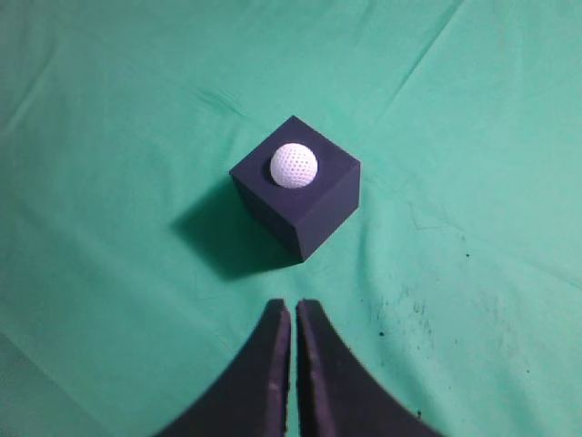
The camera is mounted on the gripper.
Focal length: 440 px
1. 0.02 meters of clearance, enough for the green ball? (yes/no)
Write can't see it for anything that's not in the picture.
can't see it
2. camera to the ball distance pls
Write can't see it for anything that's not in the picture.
about 0.367 meters
